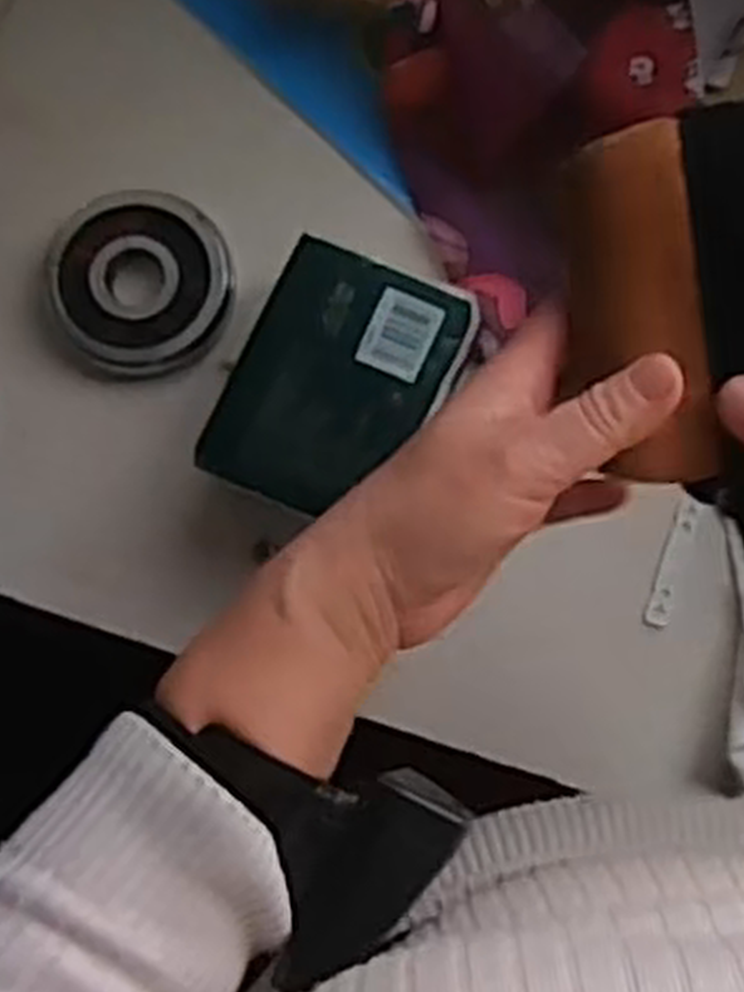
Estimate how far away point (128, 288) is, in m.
0.590
